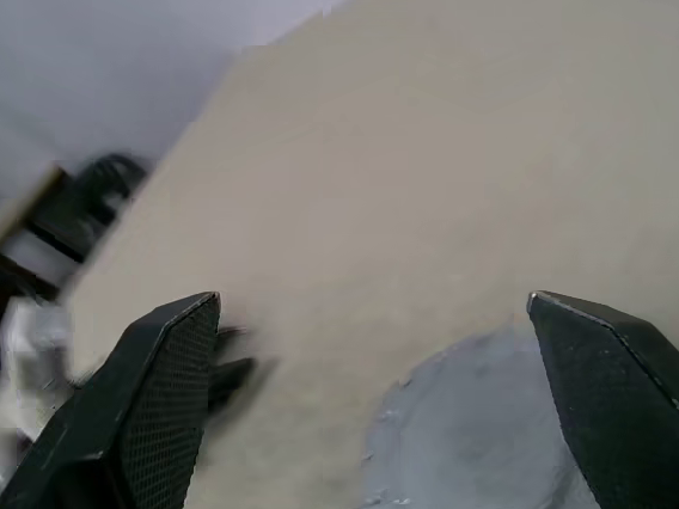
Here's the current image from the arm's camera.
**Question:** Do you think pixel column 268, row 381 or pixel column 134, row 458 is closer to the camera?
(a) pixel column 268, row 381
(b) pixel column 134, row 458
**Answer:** b

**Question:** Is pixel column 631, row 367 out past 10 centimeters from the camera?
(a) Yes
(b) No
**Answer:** b

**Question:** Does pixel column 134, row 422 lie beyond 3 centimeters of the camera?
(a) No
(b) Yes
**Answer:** b

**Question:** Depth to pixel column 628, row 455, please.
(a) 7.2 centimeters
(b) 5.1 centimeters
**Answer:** a

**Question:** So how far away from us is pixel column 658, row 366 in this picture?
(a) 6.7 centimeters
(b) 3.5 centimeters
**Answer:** a

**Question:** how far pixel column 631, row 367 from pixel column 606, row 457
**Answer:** 1.7 centimeters

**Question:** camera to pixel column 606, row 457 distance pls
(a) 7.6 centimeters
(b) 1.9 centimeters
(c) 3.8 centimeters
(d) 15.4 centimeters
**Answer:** a

